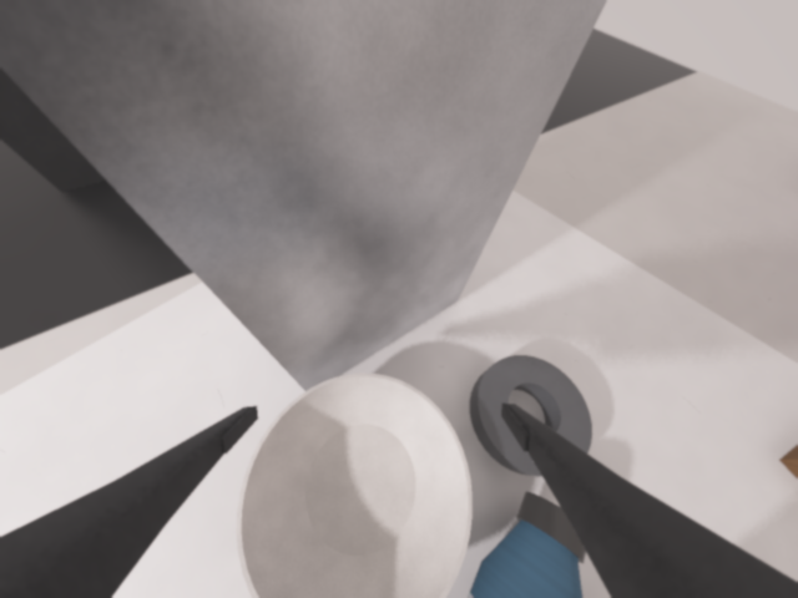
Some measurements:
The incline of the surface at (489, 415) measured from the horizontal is 0 degrees.
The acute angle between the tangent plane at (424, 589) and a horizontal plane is 60 degrees.
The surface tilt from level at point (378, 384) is 64 degrees.
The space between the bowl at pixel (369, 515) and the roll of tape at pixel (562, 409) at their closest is 0.024 metres.
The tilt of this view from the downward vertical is 31 degrees.
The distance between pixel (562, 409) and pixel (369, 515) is 0.128 metres.
